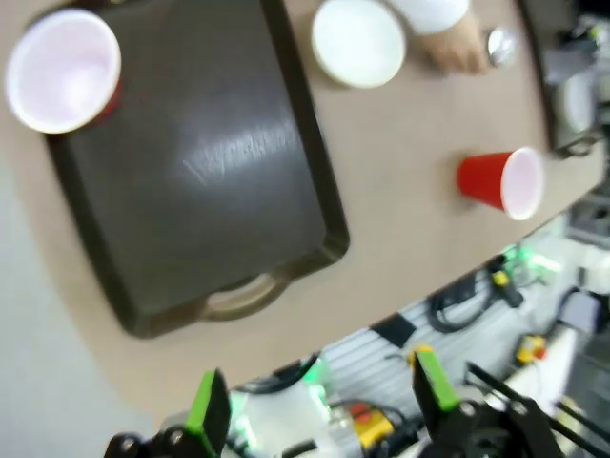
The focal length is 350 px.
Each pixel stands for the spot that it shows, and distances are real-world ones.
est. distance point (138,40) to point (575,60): 89.5 centimeters
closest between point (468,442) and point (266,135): point (468,442)
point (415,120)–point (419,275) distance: 22.6 centimeters
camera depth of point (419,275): 49.9 centimeters
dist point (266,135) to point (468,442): 35.2 centimeters
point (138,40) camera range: 29.7 centimeters
